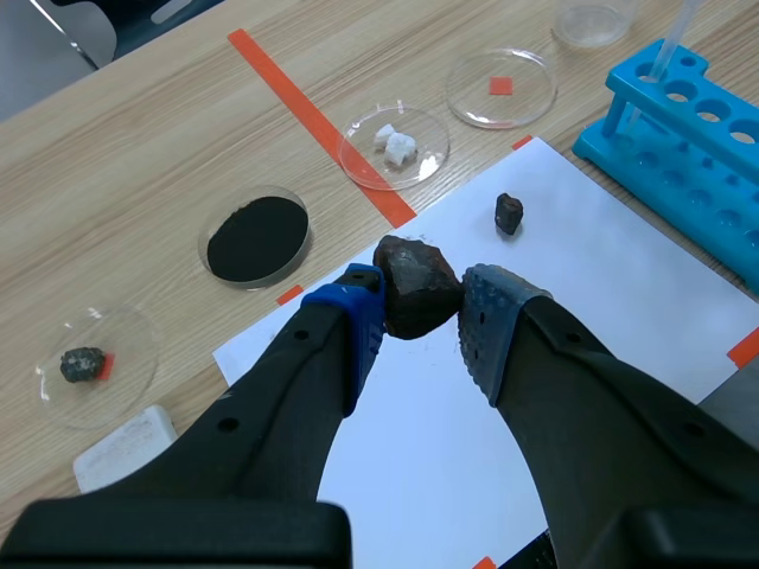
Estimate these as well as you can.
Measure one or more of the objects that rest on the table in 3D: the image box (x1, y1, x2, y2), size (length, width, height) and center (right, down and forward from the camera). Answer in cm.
1. white eraser block: [384, 133, 416, 167]; [2.4, 2.1, 1.6]; [1.7, -10.7, 37.7] cm

